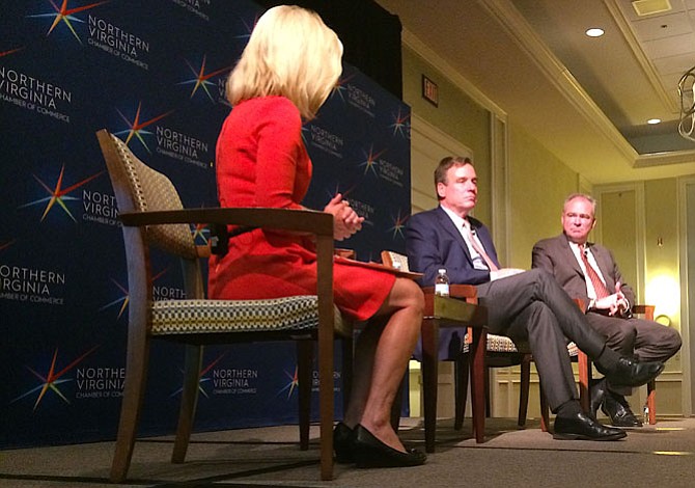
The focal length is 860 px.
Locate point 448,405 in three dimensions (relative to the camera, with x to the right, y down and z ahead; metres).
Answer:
(0.74, 1.18, 6.30)

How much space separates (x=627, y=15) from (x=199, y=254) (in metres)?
5.25

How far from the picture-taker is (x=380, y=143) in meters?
5.34

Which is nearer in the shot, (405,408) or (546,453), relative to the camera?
(546,453)

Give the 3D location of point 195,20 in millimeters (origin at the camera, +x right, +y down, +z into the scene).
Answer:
(-670, -985, 3805)

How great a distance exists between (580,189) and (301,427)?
313 inches

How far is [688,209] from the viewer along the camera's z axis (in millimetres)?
9867

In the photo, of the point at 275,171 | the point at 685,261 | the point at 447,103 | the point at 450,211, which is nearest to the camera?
the point at 275,171

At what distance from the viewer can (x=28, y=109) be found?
295 centimetres

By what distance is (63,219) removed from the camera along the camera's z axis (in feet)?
10.0

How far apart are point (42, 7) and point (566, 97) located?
527 centimetres

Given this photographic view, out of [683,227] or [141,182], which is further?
[683,227]

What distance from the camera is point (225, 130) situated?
2.10 metres

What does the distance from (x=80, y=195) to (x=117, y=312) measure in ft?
1.51

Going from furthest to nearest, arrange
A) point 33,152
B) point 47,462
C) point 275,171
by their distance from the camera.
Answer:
1. point 33,152
2. point 47,462
3. point 275,171

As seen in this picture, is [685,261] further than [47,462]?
Yes

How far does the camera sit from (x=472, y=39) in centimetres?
615

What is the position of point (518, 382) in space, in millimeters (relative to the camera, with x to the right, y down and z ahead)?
(1537, 1247, 7773)

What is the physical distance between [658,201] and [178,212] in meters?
9.12

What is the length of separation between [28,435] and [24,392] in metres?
0.14

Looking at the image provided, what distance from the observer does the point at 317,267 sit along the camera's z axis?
6.20 feet

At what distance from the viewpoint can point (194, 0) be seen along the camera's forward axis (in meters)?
3.81

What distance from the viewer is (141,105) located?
11.4 ft
